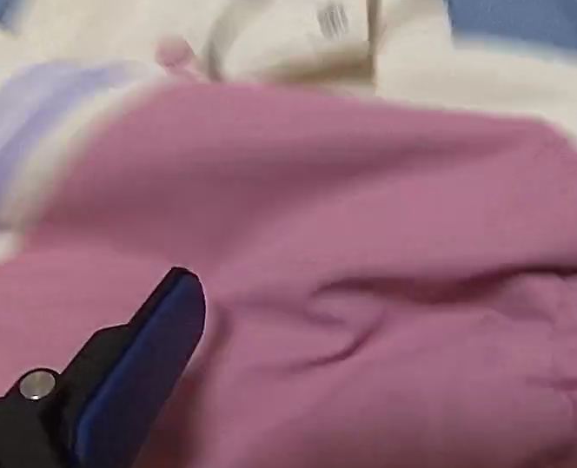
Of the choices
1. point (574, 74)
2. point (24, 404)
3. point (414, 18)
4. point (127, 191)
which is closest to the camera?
point (24, 404)

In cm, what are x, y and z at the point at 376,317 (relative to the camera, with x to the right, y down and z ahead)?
(2.1, 2.1, 13.0)

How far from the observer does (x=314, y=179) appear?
14.1cm

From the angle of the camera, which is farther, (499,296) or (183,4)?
(183,4)

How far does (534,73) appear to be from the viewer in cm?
19.4

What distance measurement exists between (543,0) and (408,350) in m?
0.26

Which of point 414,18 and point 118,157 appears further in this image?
point 414,18

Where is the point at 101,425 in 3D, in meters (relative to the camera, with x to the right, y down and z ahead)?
(-0.031, 0.032, 0.080)

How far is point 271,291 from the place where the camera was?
0.14m

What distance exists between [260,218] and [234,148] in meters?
0.02

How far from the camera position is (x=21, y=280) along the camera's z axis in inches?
6.02

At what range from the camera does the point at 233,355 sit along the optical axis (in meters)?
0.13

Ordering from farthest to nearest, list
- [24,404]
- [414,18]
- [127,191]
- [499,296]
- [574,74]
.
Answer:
[414,18], [574,74], [127,191], [499,296], [24,404]

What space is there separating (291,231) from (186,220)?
3.0cm

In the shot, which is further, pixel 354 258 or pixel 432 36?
pixel 432 36

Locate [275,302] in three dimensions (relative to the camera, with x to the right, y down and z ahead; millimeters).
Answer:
(-4, 17, 135)

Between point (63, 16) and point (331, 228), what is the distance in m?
0.20

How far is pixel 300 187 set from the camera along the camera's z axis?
0.14 m

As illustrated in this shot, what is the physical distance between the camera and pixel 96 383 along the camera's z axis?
0.08 meters

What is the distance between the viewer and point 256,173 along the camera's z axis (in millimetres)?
141

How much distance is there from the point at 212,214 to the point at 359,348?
0.173 feet

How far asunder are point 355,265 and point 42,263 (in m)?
0.10

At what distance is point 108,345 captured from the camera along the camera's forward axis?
93 mm
